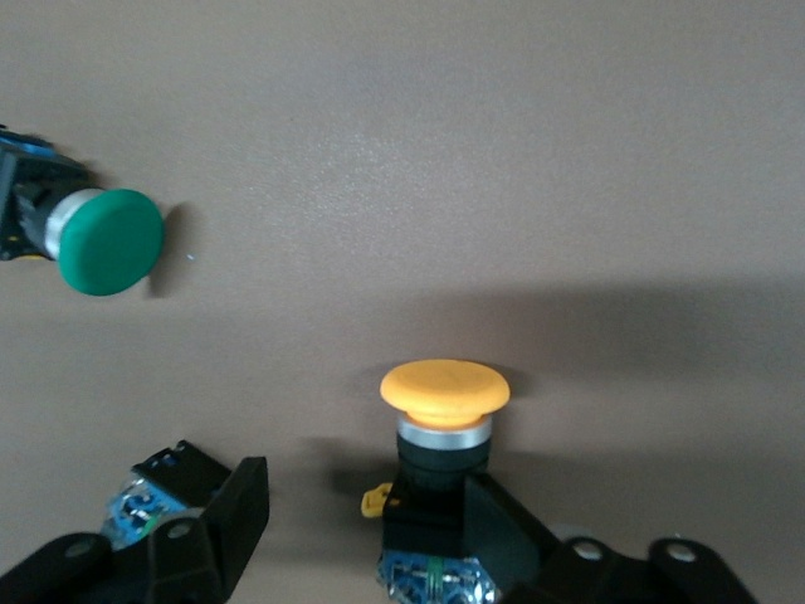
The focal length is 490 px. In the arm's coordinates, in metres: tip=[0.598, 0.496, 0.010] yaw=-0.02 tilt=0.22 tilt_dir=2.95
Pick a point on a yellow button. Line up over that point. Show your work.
Yellow button: at (443, 393)
Where the gripper would land: (373, 481)
Error right in the image ≈ 0.026 m
Error up in the image ≈ 0.037 m
Image right, in the arm's axes = (cos(yaw), sin(yaw)) = (cos(-0.02), sin(-0.02)) = (1.000, -0.020)
Image up, in the arm's axes = (-sin(yaw), cos(yaw)) = (0.020, 1.000)
Move = error right * image right + error up * image up = 0.026 * (1.000, -0.020) + 0.037 * (0.020, 1.000) = (0.027, 0.036) m
New position = tip + move = (0.598, 0.496) + (0.027, 0.036) = (0.625, 0.532) m
Distance to move = sqrt(0.027^2 + 0.036^2) = 0.045 m
Lined up before the move (within 0.02 m)? 0.045 >= 0.02, so no
